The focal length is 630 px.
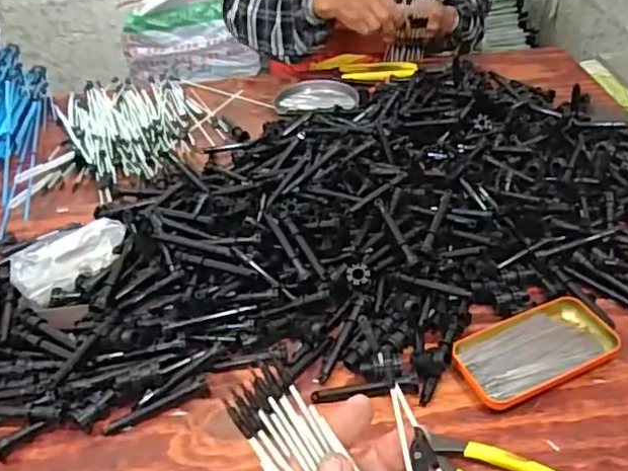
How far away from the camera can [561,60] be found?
1.06m

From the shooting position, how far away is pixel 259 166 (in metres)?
0.79

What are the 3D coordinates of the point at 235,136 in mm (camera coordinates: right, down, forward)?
(-116, -148, 938)

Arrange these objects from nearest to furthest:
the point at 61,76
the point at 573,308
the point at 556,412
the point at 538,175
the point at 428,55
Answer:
the point at 556,412 → the point at 573,308 → the point at 538,175 → the point at 428,55 → the point at 61,76

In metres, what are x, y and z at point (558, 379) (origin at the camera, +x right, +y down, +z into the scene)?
(0.217, 0.127, 0.545)

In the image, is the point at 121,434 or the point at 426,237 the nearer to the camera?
the point at 121,434

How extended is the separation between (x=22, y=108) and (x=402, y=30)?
63.0cm

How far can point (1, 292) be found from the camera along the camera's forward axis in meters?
0.67

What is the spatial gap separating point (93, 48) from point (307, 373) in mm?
1450

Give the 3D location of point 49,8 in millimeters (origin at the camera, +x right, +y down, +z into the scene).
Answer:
(-700, -602, 1687)

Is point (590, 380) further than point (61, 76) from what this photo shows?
No

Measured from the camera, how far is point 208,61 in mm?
1496

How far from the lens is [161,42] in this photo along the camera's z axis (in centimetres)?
147.2

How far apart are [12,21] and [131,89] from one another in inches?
33.43

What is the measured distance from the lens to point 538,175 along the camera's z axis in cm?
72.9

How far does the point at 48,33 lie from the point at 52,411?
144.8 centimetres

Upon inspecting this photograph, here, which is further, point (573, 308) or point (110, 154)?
point (110, 154)

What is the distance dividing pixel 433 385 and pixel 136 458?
0.26 meters

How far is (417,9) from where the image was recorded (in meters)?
1.05

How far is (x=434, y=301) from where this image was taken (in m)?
0.61

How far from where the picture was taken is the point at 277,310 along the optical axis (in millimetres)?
627

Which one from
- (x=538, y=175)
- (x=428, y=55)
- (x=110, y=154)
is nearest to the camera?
(x=538, y=175)

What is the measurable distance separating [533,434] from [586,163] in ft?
1.21
